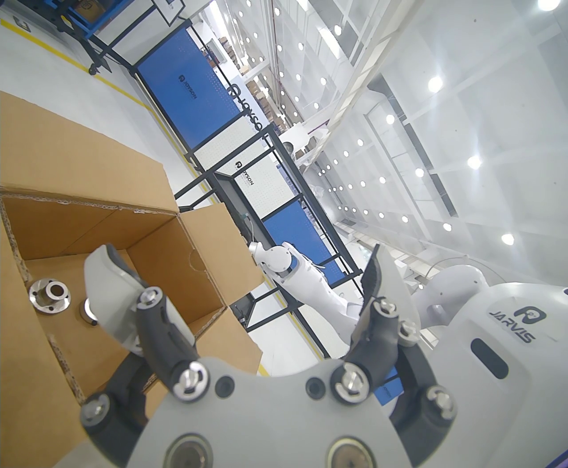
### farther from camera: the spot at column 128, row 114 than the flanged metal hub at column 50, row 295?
yes

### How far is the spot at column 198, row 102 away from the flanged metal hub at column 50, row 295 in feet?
10.8 feet

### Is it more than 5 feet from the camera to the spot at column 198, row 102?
yes

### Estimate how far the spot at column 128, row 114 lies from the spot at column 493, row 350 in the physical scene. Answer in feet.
9.9 feet

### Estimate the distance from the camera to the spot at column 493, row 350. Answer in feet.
0.9 feet

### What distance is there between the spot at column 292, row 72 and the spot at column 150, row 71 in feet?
12.5 feet

